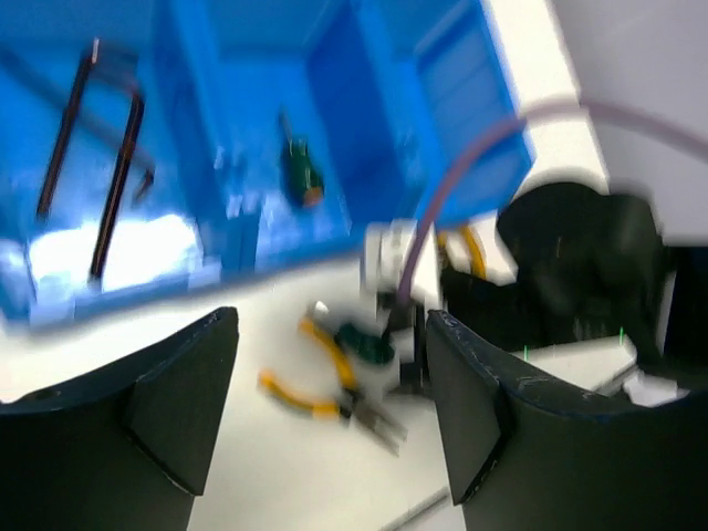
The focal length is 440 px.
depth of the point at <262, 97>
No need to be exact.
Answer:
I'd say 43 cm.
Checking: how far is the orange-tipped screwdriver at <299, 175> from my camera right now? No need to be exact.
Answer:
The orange-tipped screwdriver at <299, 175> sits about 41 cm away.
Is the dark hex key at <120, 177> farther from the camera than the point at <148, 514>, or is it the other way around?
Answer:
The dark hex key at <120, 177>, it's more distant.
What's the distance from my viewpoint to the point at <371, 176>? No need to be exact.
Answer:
Roughly 40 cm from the viewpoint.
